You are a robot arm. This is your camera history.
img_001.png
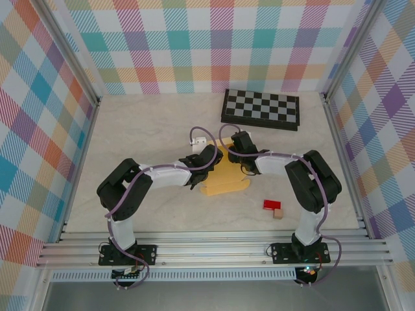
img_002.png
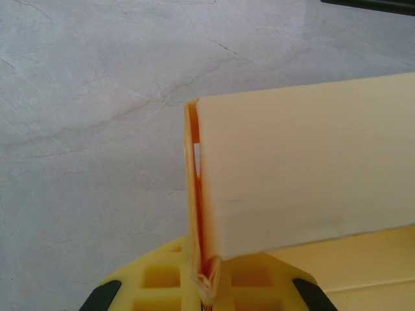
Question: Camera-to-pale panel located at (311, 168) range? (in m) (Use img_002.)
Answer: 0.054 metres

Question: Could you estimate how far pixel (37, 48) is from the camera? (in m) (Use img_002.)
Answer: 0.200 metres

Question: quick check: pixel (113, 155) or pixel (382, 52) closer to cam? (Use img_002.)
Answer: pixel (113, 155)

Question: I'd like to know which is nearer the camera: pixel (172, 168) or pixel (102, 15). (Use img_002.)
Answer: pixel (172, 168)

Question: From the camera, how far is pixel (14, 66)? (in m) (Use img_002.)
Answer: 0.192 metres

